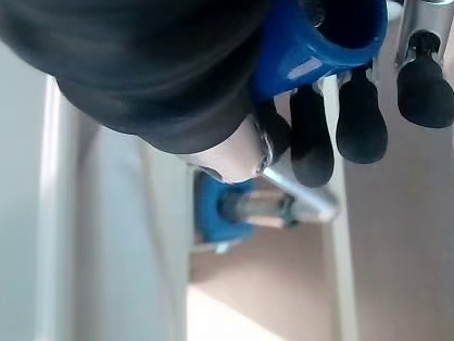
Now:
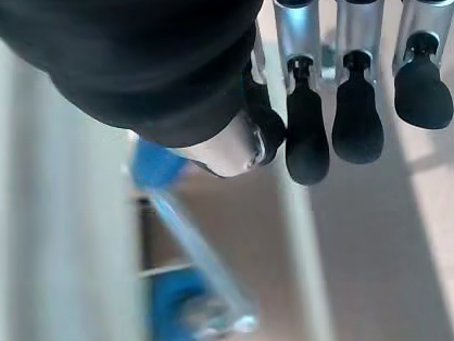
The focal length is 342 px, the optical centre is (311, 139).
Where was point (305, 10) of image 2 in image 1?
moved
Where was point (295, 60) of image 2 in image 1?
moved
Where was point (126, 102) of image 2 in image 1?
on the gripper
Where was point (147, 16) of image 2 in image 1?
on the gripper
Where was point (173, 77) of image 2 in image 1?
on the gripper
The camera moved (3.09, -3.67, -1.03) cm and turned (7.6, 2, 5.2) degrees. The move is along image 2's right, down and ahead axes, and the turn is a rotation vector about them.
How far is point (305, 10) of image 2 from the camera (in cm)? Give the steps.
Match in image 1: it moved, so can't triangulate
Depth by eye ≈ 12.4 cm
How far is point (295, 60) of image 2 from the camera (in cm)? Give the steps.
Match in image 1: it moved, so can't triangulate
Depth by eye ≈ 13.7 cm
